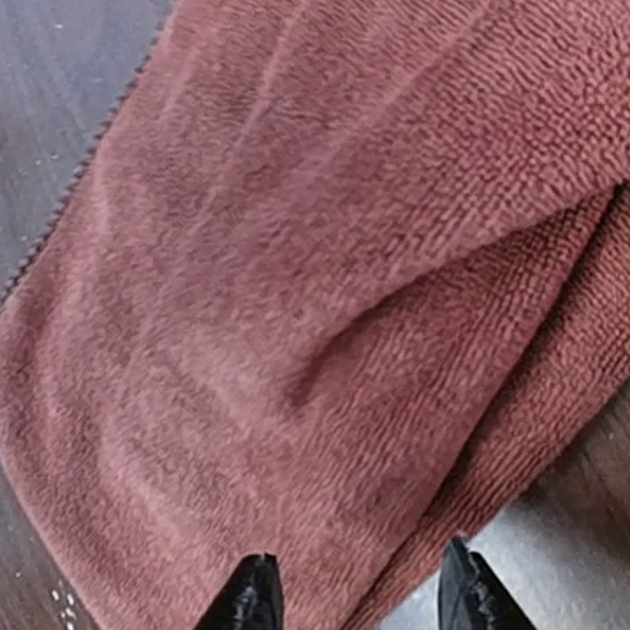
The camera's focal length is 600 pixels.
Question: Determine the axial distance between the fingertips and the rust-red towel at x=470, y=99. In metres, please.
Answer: Something like 0.026 m.

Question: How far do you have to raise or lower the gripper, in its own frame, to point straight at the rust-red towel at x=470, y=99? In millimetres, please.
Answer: Move 75 mm up.

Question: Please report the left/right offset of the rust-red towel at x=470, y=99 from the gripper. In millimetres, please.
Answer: 16 mm right or so.

